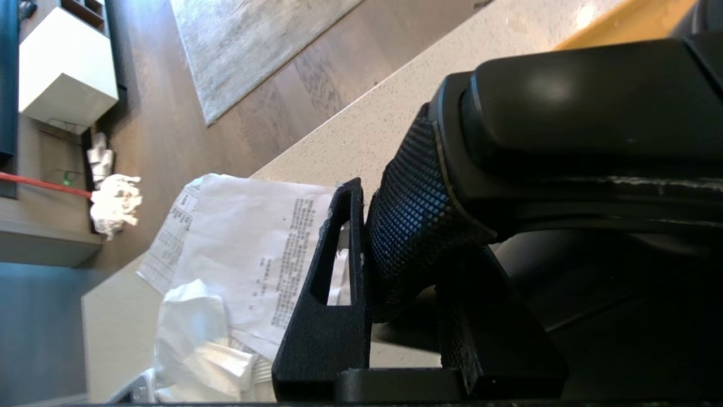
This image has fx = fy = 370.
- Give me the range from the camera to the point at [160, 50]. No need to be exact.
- 8 feet
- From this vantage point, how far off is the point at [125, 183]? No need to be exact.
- 7 feet
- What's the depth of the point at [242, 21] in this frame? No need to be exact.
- 7 feet
